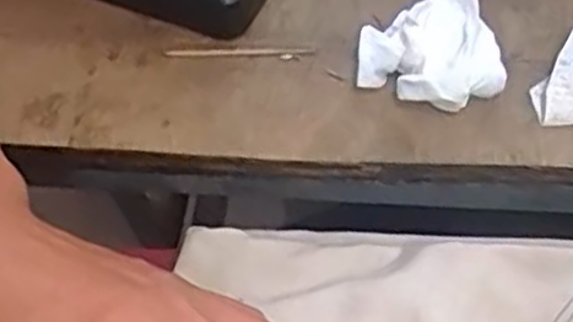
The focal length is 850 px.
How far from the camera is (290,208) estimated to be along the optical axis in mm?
384

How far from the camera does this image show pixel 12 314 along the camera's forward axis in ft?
0.791

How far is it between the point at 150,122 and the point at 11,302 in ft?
0.330

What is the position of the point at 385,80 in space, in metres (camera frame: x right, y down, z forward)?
(0.039, -0.031, 0.328)

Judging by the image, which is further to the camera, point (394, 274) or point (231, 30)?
point (231, 30)

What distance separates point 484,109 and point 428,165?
0.035 m

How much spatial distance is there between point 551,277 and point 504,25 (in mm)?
108

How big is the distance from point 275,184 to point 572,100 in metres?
0.134

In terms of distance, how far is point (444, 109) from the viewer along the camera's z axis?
319mm

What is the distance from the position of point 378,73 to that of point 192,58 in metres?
0.074

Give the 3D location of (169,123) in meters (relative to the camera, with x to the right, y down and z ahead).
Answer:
(-0.043, -0.014, 0.325)

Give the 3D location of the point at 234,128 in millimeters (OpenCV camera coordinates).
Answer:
(-19, -12, 321)

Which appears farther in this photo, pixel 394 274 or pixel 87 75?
pixel 87 75

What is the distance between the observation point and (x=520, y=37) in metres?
0.340

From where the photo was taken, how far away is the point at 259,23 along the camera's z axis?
0.350m

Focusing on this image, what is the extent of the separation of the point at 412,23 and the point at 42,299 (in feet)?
0.549

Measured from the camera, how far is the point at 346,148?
312mm

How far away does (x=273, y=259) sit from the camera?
32.2 centimetres

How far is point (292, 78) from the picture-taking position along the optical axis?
337 millimetres

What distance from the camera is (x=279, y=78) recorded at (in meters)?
0.337
